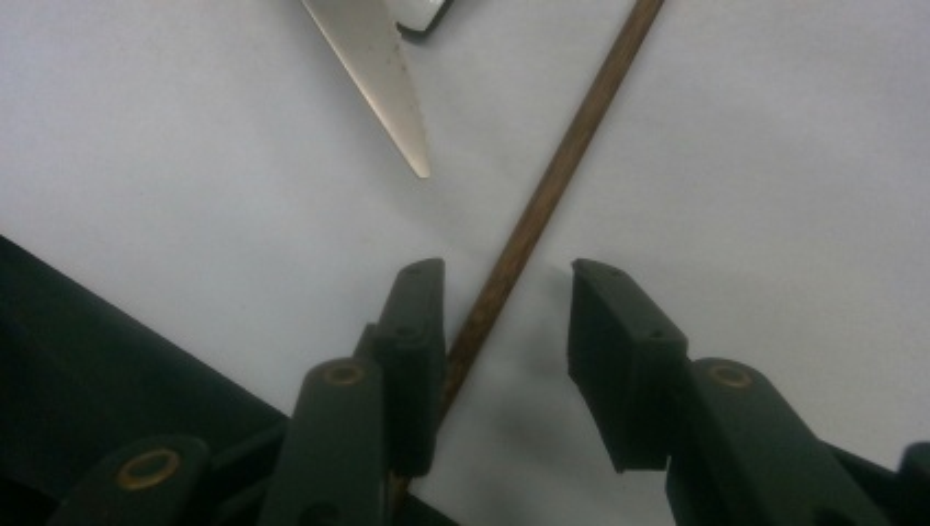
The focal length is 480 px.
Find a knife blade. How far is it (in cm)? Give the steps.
Location: (378, 75)
Endpoints: (359, 92), (405, 62)
Apparent size = √((405 − 359)² + (92 − 62)²) = 55 px
Physical size ≈ 1.1 cm
Depth = focal length × physical size ÷ apparent size = 480 × 1.1 ÷ 55 = 9.6 cm
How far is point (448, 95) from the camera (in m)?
0.115
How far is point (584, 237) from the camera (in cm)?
11.5
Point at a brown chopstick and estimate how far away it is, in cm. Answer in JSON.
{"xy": [547, 191], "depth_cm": 11.4}
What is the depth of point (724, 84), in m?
0.113
